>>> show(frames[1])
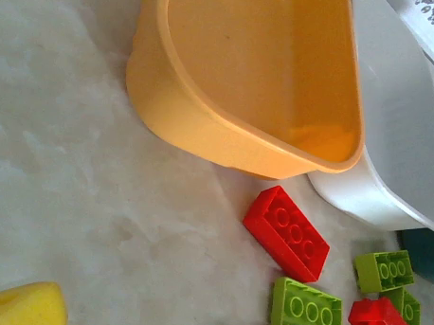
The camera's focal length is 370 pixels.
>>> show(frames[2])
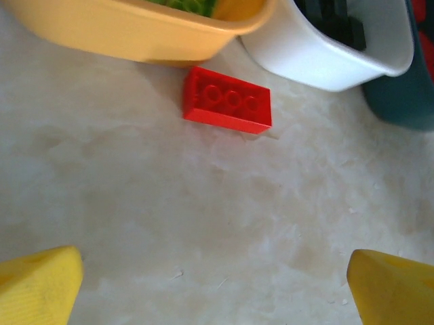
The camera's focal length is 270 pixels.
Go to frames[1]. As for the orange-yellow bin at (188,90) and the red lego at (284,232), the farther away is the red lego.
